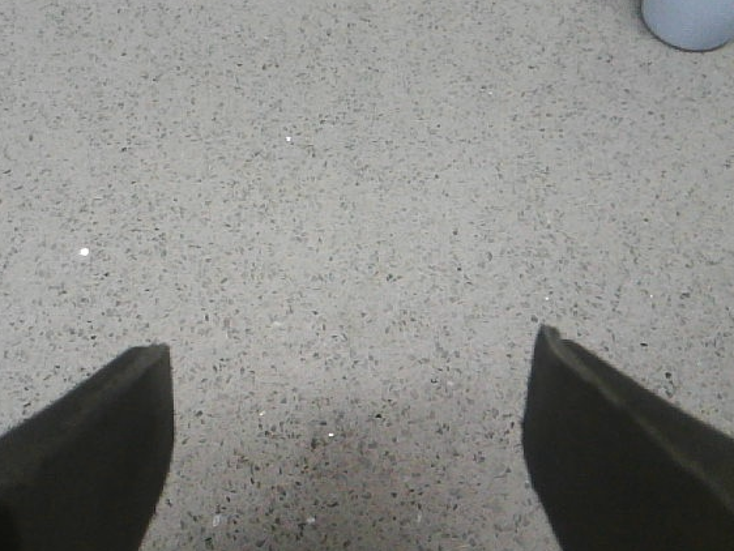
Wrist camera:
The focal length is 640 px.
Measure how far the point at (355,64) and the point at (485,408) are from each other. (Unit: centimetres) Tell me briefly.
=> Somewhere around 19.8 centimeters.
Which object lies further away from the lens, the point at (355,64) or the point at (521,528)? Tell me briefly.
=> Probably the point at (355,64).
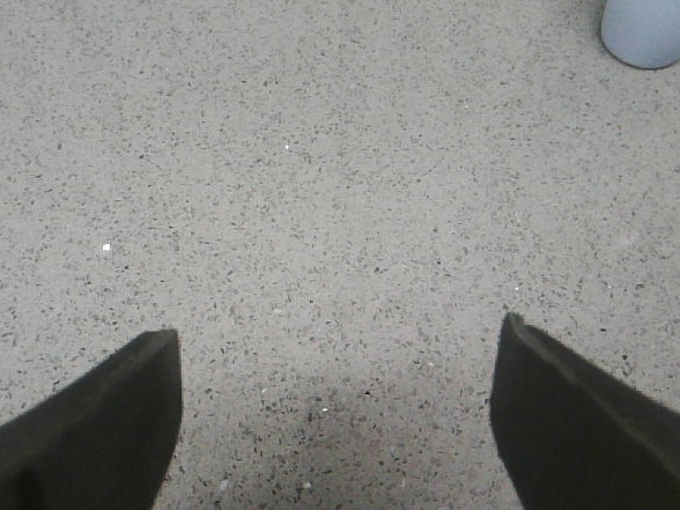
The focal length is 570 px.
Measure how far the point at (632,253) and the point at (304,118) are from each other. (Unit: centimetres) Tell me briefly.
=> Somewhere around 20.0 centimeters.
Which object lies further away from the lens, the point at (518,423) or the point at (421,267)? Tell me briefly.
=> Probably the point at (421,267).
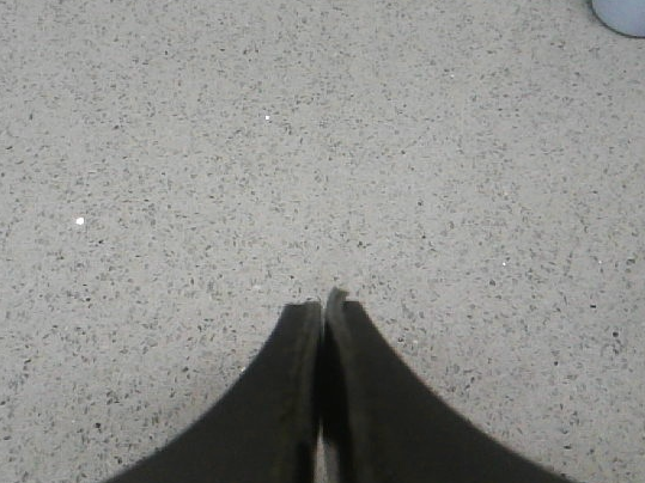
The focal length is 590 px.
Measure how far the point at (190,316) and the point at (24,309) are from each other. (Unit: centimetres) Tell me briefly.
=> Somewhere around 7.9 centimeters.
Which object lies further away from the lens, the point at (245,435) or the point at (230,37)? Tell me briefly.
=> Probably the point at (230,37).
